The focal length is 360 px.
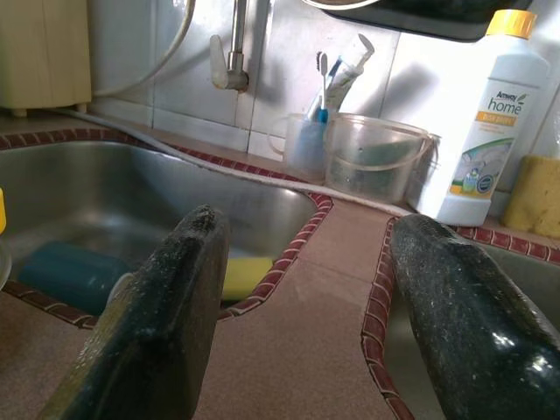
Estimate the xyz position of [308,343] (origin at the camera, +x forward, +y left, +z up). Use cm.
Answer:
(20.4, -1.6, -8.1)

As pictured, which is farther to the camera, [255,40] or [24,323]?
[255,40]

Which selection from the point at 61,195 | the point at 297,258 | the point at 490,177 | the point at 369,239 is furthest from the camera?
the point at 61,195

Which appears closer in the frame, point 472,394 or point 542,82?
point 472,394

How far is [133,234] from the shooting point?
22.24 inches

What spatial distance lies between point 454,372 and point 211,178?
478 mm

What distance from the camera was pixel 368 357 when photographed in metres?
0.202

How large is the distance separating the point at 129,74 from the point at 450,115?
534 millimetres

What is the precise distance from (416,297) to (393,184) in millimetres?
350

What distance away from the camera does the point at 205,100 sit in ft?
1.948

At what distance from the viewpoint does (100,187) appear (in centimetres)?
56.2

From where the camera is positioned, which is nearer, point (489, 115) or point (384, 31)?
point (489, 115)

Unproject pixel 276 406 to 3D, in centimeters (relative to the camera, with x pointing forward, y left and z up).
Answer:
(16.4, 0.2, -9.5)

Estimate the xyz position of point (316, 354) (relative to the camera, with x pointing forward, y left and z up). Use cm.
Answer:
(19.7, -2.0, -8.5)

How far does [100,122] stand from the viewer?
0.586 meters

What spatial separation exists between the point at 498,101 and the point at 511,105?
1.7 centimetres

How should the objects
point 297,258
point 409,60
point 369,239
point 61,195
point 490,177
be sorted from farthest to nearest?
point 61,195, point 409,60, point 490,177, point 369,239, point 297,258

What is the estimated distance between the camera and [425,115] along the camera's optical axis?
0.490 meters

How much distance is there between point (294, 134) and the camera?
49.0 centimetres

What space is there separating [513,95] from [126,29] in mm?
594

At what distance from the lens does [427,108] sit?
0.487m

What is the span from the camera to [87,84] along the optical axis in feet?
2.048

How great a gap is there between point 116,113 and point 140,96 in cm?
6.5
